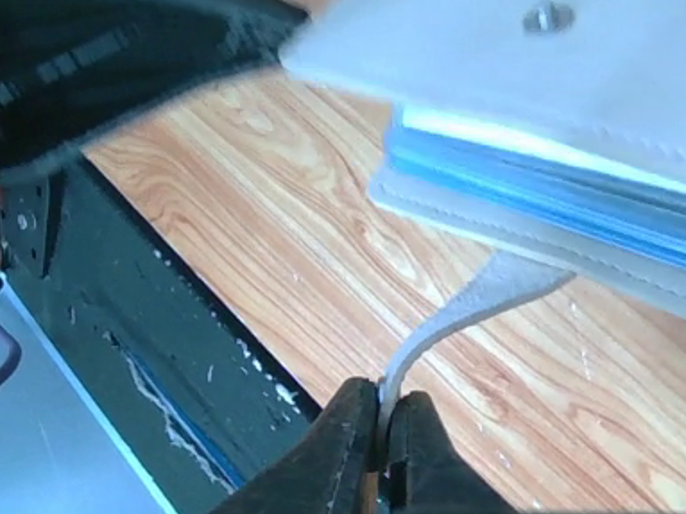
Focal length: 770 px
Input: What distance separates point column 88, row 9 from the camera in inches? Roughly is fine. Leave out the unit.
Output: 6
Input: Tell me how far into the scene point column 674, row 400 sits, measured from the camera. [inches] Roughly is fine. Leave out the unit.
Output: 7
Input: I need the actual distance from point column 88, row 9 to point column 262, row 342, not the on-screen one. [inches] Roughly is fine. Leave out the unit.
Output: 7
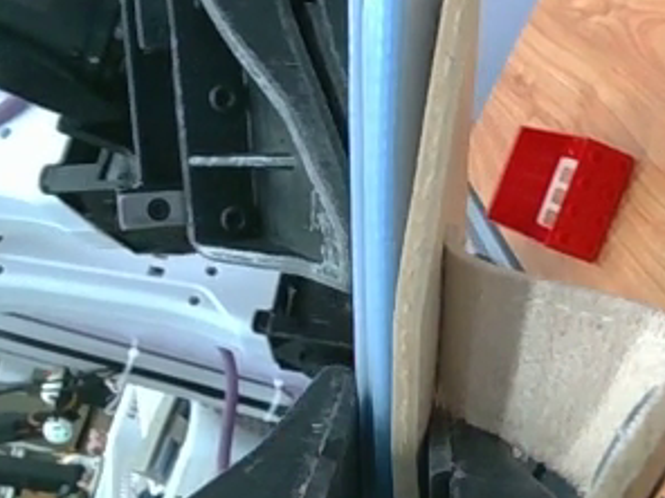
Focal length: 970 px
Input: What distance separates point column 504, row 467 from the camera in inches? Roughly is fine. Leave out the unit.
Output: 4
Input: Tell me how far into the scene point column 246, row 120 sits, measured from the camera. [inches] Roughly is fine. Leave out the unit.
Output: 9
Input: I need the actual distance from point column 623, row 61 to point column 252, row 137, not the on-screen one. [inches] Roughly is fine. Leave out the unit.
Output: 16
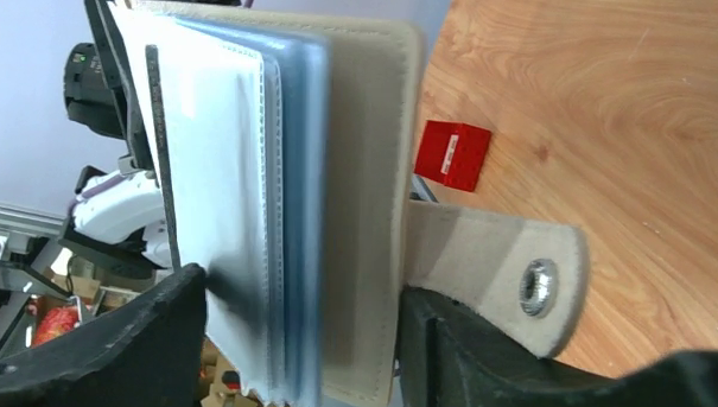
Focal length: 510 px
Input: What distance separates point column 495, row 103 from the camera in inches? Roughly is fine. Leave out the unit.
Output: 21
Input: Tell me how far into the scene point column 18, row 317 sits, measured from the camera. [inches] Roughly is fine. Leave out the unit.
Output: 165
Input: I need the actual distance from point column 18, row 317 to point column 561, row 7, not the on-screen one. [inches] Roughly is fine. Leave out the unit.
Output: 198
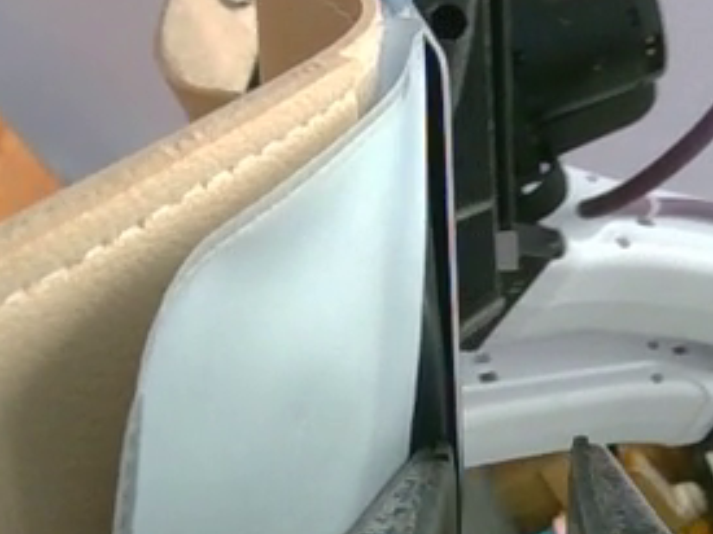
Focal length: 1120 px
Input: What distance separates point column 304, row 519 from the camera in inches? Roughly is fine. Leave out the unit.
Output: 5
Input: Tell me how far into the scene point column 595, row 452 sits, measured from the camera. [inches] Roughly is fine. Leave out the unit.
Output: 5
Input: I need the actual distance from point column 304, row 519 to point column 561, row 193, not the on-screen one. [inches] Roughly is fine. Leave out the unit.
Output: 12
